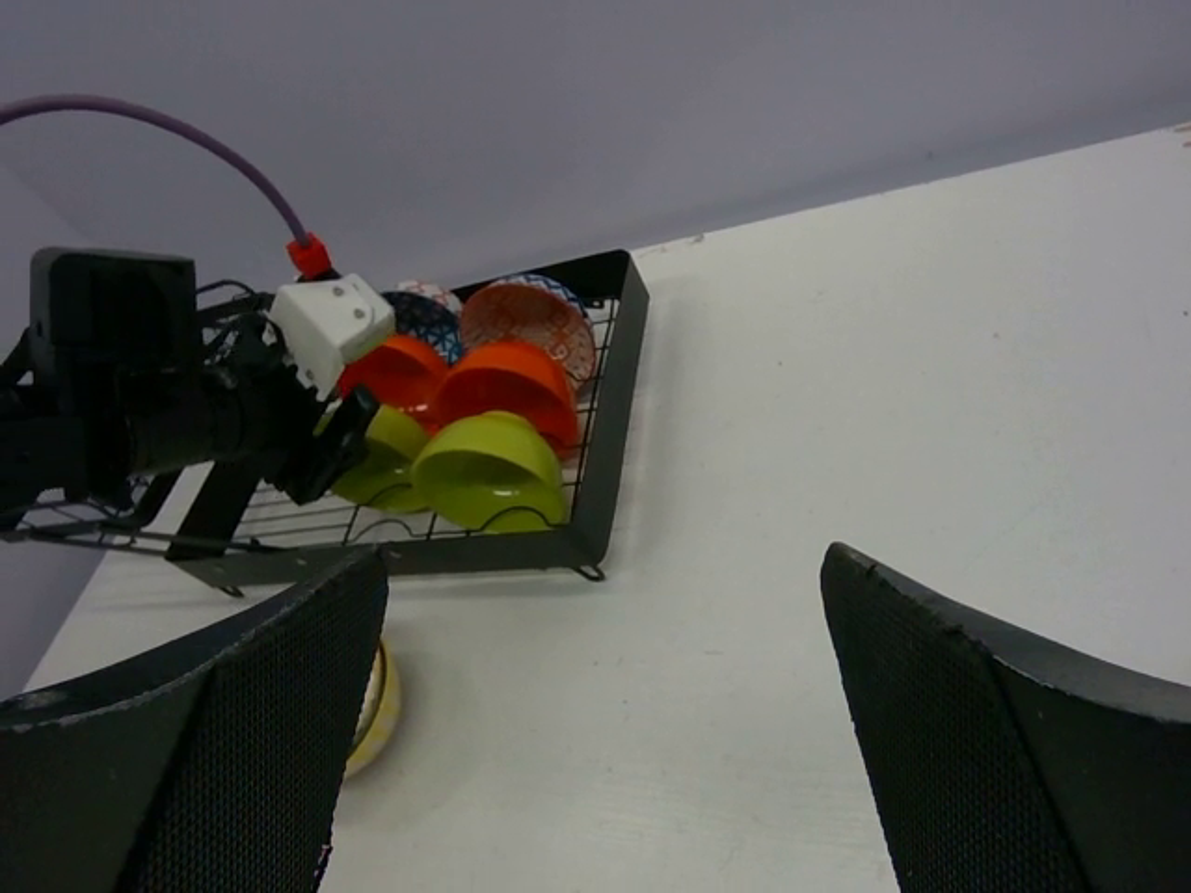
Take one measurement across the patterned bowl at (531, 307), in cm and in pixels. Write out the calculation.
Real size: about 10.6 cm
Opposite edges: (467, 300), (594, 340)
Apparent size = sqrt((594 - 467)^2 + (340 - 300)^2) = 133 px
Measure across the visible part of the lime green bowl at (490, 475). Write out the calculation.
Real size: about 10.4 cm
Opposite edges: (414, 471), (561, 471)
Apparent size = 561 - 414 = 147 px
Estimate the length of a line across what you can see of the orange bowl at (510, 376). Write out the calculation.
Real size: about 9.8 cm
Opposite edges: (447, 373), (576, 407)
Apparent size = sqrt((576 - 447)^2 + (407 - 373)^2) = 133 px
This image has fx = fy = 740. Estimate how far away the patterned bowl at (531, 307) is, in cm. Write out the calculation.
Distance = focal length * real size / apparent size = 740 * 10.6 / 133 = 59.0 cm
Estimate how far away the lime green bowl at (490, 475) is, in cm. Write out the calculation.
Distance = focal length * real size / apparent size = 740 * 10.4 / 147 = 52.4 cm
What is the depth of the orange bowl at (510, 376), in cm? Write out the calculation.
Distance = focal length * real size / apparent size = 740 * 9.8 / 133 = 54.5 cm
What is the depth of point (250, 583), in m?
0.629
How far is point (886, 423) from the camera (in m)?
0.502
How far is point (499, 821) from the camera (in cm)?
44.5
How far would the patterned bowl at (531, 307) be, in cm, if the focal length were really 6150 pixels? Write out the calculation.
Distance = focal length * real size / apparent size = 6150 * 10.6 / 133 = 490.2 cm
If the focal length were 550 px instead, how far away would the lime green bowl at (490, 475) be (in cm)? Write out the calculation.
Distance = focal length * real size / apparent size = 550 * 10.4 / 147 = 38.9 cm
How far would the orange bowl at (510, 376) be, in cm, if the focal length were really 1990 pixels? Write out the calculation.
Distance = focal length * real size / apparent size = 1990 * 9.8 / 133 = 146.6 cm
